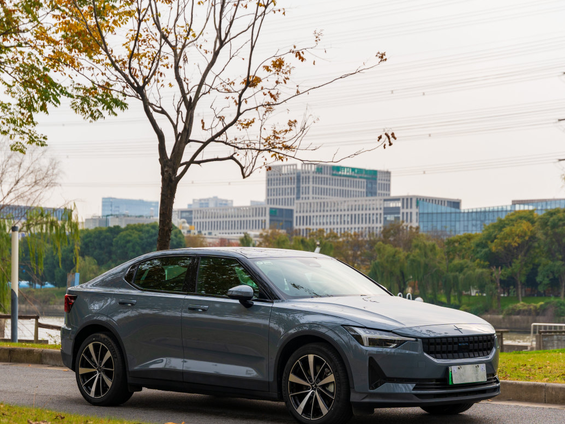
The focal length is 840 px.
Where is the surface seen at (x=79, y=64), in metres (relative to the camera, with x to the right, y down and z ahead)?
(-4.12, -3.00, 17.03)

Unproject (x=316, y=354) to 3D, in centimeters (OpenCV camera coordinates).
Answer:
(29, 121, 707)

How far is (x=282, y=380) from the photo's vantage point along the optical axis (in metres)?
7.31

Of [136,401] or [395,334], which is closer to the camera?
[395,334]

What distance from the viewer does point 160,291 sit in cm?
855

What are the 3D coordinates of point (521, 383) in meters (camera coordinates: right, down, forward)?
(2.65, 1.90, 9.30)

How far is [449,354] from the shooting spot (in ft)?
23.1

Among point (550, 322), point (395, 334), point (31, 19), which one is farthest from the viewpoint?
point (550, 322)

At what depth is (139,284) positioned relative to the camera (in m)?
8.82

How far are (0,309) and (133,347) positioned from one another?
24830 mm

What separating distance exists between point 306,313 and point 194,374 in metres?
1.42

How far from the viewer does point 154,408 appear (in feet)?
27.9

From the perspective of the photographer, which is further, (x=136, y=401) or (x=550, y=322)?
(x=550, y=322)

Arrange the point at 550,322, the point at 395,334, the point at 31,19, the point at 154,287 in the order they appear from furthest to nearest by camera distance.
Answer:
1. the point at 550,322
2. the point at 31,19
3. the point at 154,287
4. the point at 395,334

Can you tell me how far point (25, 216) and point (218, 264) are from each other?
26842 mm

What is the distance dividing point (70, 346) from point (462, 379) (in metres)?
4.31

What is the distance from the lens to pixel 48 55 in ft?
55.3

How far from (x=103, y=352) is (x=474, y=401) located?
385 centimetres

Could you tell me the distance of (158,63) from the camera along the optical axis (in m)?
17.1

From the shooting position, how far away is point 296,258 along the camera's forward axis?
27.7 feet

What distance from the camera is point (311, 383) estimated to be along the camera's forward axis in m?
7.12

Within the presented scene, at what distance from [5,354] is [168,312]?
745 cm

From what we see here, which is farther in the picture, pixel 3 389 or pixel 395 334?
pixel 3 389
